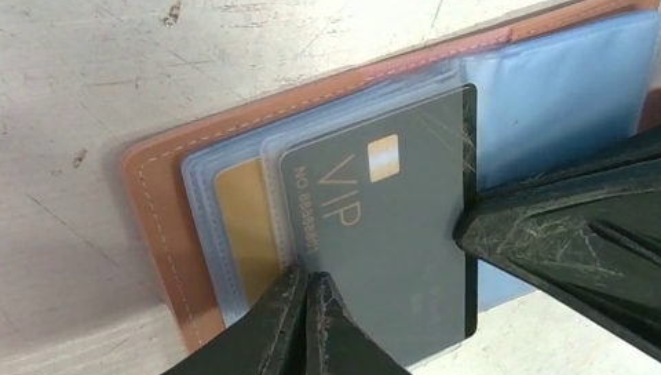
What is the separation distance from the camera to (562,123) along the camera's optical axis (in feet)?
0.583

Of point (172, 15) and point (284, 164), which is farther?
point (284, 164)

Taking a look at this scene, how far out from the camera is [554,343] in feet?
0.894

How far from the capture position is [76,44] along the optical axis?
0.108m

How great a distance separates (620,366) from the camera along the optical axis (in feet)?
1.092

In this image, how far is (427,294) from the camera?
181mm

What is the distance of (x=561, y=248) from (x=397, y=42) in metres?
0.072

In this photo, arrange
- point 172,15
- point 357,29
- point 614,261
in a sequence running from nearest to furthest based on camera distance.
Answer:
point 172,15
point 357,29
point 614,261

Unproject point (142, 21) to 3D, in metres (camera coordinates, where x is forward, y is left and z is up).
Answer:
(0.112, 0.035, 0.031)

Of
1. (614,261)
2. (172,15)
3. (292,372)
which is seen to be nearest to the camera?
(292,372)

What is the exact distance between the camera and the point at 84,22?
10.7cm

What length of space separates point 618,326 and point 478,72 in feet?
0.259

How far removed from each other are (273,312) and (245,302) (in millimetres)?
46

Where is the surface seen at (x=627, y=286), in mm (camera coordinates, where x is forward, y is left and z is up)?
(163, -82, -27)

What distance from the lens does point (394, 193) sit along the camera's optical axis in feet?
0.517

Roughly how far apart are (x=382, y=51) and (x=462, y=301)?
0.293 ft

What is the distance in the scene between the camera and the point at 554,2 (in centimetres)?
16.3

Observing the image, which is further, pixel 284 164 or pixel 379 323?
pixel 379 323

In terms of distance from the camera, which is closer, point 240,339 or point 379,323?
point 240,339

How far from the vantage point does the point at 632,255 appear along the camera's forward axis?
0.160m

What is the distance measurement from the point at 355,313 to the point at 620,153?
87 mm

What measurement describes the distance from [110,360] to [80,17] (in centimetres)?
8.5

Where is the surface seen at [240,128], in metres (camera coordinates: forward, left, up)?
(0.132, 0.020, 0.013)
